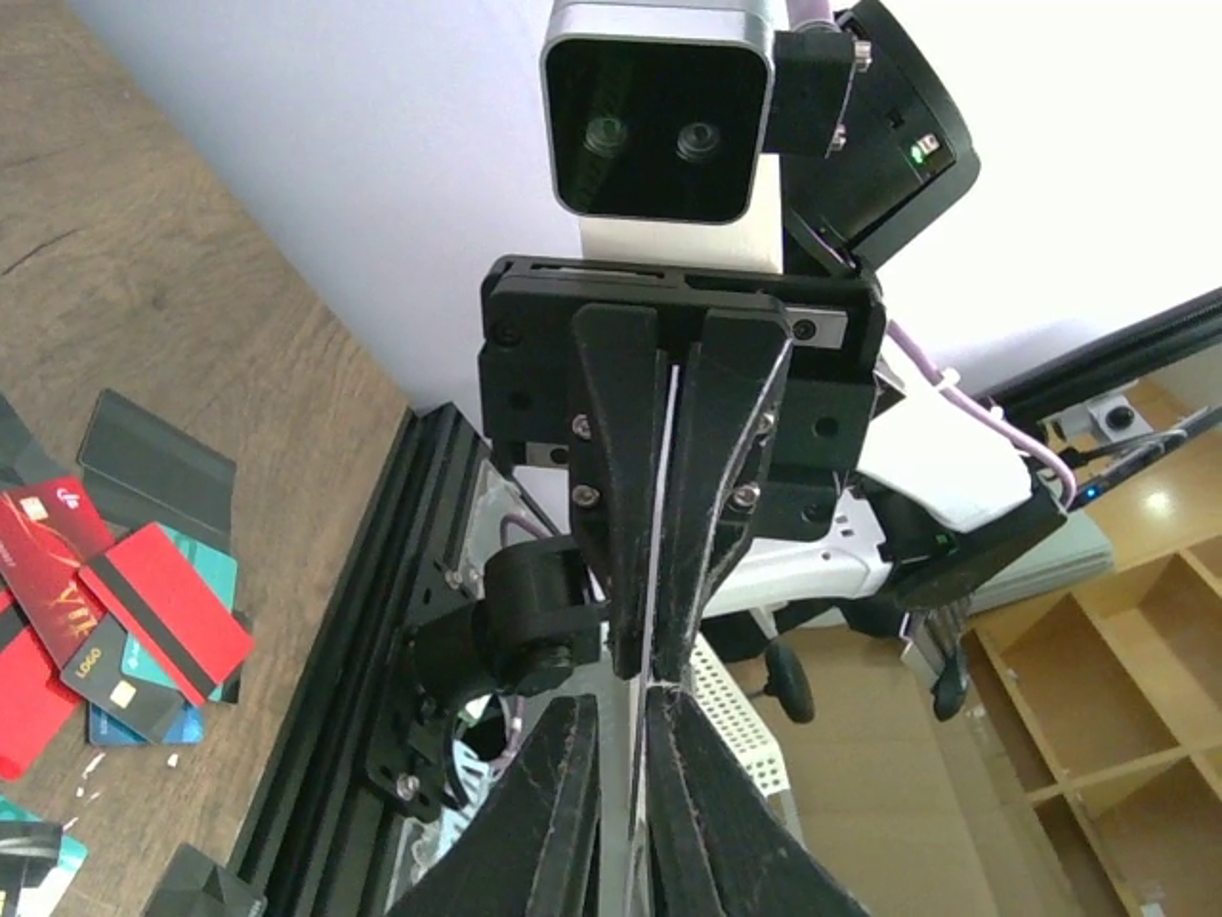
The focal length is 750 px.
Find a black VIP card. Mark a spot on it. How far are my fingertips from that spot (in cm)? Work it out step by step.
Where the fingertips would meet: at (623, 737), depth ≈ 9.5 cm
Black VIP card: at (146, 707), depth ≈ 34.1 cm
Ahead = object depth - fingertip depth = 34.1 - 9.5 = 24.6 cm
Right of the fingertips ≈ -21.9 cm
Down from the fingertips ≈ 7.7 cm
Distance = √(ahead² + right² + down²) = √(24.6² + (-21.9)² + 7.7²) = 33.8 cm
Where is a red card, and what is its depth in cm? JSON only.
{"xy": [35, 702], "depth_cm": 30.5}
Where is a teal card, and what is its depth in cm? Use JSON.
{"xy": [214, 564], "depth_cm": 41.5}
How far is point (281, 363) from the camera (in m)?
0.551
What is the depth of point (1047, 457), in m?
0.533
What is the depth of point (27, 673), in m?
0.308
